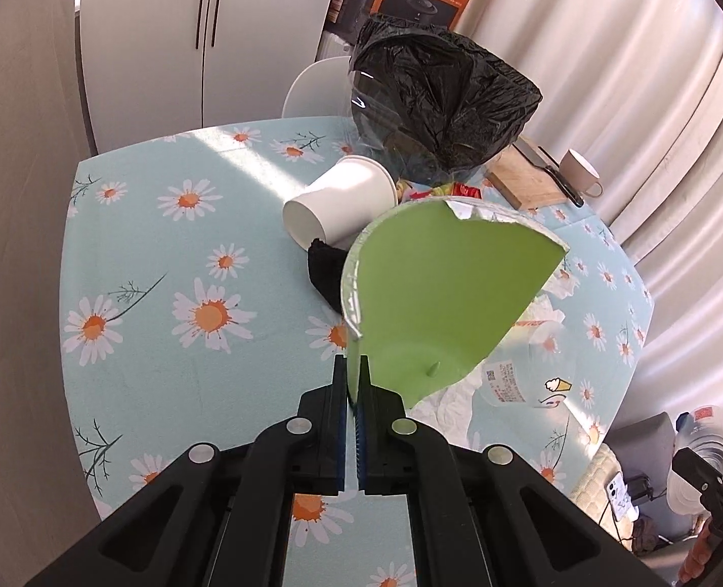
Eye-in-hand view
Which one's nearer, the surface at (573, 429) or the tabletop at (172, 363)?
The tabletop at (172, 363).
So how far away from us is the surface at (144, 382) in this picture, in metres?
0.176 m.
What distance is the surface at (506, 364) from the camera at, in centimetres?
21.6 cm.
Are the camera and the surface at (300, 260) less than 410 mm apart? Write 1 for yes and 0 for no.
1
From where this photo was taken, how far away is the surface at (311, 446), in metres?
0.074 m.
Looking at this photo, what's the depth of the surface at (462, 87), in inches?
9.3 in.
